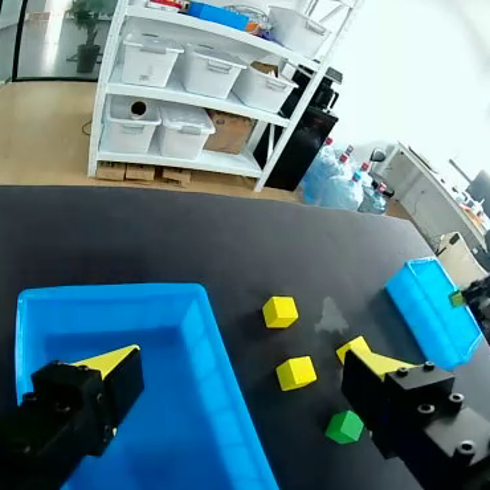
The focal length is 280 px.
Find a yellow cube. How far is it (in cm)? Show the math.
Location: (280, 309)
Edge pixels: (264, 312), (297, 312)
Apparent size = 297 − 264 = 33 px
Actual size ≈ 4.1 cm
Depth = focal length × actual size ÷ apparent size = 280 × 4.1 ÷ 33 = 34.8 cm
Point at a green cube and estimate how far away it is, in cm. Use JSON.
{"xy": [344, 428], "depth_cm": 24.5}
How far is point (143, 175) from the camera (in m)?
1.51
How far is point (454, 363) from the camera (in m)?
0.35
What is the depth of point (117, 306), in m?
0.22
